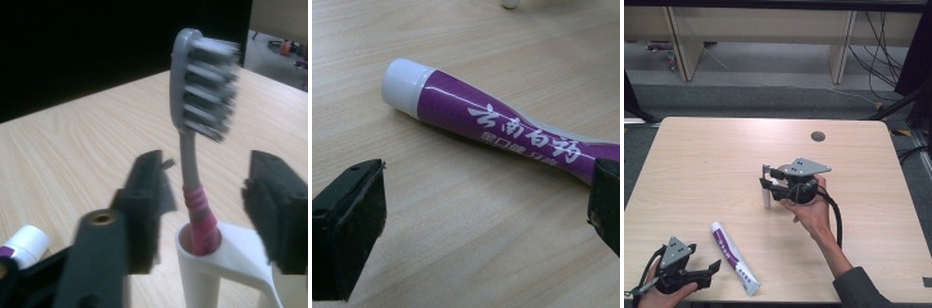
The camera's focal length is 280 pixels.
(1) Find the distance between the spot at pixel (x=66, y=39) and the camera. Measure in mm.
Solution: 715 millimeters
(2) Where along the depth axis is the grey-headed toothbrush at (x=204, y=90), counting from the camera, in mm?
Solution: 79 millimeters
(3) How far does the spot at pixel (x=55, y=26) lie from the point of view of this shot, in mm?
Solution: 688 millimeters
(4) Say the depth of the spot at pixel (x=295, y=64). Measure in mm.
Solution: 2196 millimeters
(5) What distance separates the white holder at (x=230, y=257) from the camera, in mm?
Solution: 115 millimeters
(6) Checking: how far is the spot at pixel (x=218, y=252) from the white holder at (x=230, y=257), in mm?
Solution: 5 millimeters
